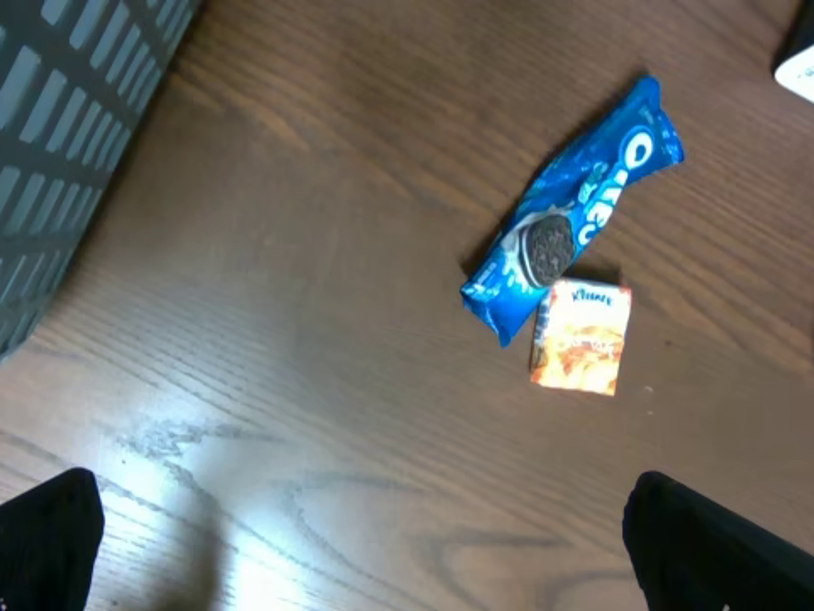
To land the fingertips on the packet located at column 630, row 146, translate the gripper 167 mm right, 12 mm up and 277 mm forward.
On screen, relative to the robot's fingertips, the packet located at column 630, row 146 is higher.
